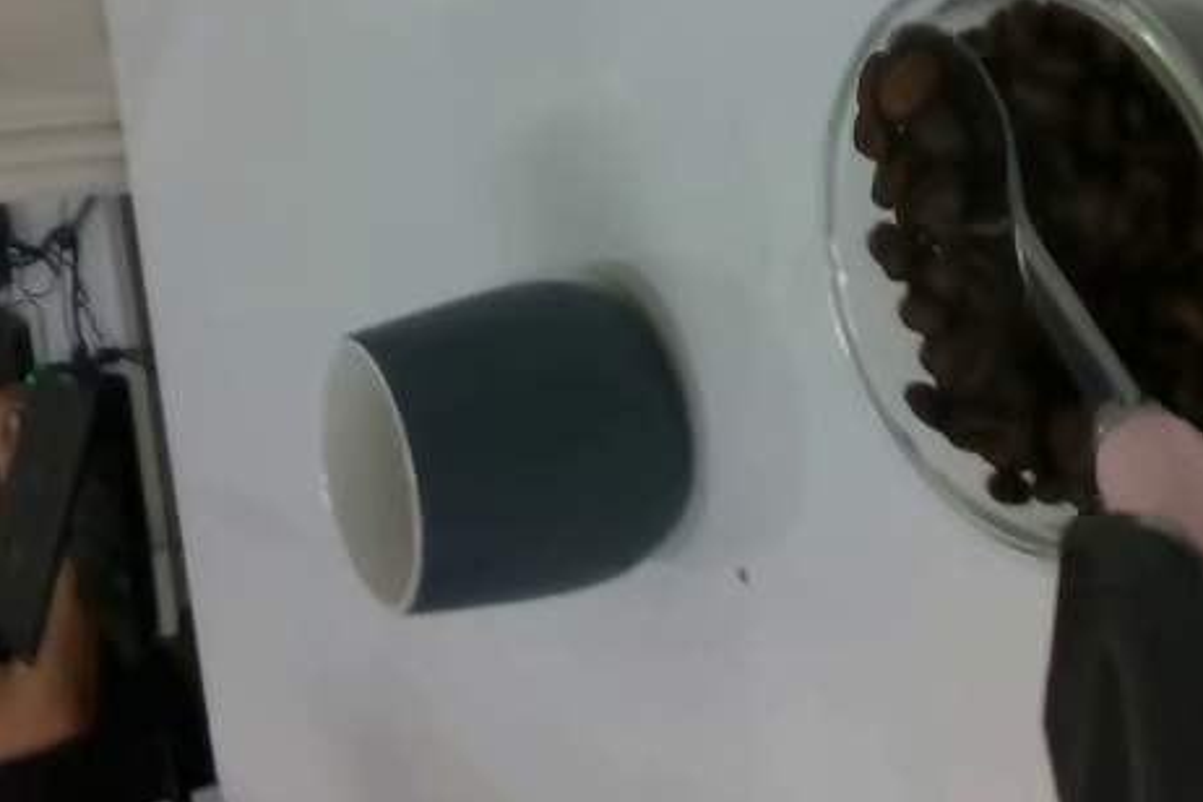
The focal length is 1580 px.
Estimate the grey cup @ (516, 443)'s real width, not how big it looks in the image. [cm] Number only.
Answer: 11.2
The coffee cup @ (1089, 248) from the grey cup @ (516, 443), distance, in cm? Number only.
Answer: 22.8
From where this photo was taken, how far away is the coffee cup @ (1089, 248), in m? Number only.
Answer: 0.229
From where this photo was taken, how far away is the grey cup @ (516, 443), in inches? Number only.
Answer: 16.9
